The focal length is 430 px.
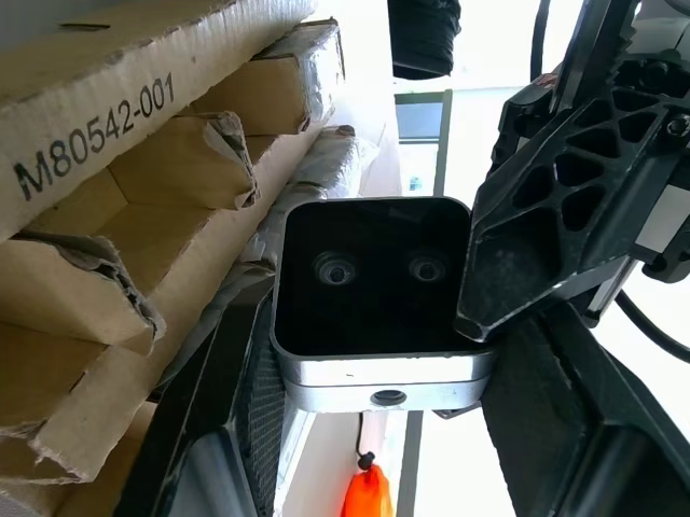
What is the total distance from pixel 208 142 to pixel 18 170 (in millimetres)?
40

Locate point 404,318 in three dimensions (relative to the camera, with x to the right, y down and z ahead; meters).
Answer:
(0.012, 0.012, 0.082)

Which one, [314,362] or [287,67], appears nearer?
[314,362]

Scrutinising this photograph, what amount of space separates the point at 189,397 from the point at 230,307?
0.022m

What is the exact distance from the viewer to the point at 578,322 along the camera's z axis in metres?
0.069

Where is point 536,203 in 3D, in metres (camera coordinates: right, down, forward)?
(0.033, -0.009, 0.073)

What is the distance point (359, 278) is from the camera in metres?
0.089

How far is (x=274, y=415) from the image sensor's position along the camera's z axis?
0.080 metres

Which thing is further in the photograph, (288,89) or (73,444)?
(288,89)

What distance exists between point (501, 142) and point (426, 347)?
0.246 ft

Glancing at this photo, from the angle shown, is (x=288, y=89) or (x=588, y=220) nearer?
(x=588, y=220)

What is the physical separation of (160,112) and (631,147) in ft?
0.324

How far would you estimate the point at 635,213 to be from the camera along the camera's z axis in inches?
3.03

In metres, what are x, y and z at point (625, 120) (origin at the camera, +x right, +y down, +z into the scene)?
(0.058, -0.028, 0.086)

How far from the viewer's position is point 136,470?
2.18 inches

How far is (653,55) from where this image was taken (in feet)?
0.322

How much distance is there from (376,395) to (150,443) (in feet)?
0.138

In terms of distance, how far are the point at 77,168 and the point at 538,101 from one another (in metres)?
0.110

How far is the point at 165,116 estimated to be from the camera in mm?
99

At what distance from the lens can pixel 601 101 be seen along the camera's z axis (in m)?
0.093

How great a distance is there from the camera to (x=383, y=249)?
0.093m
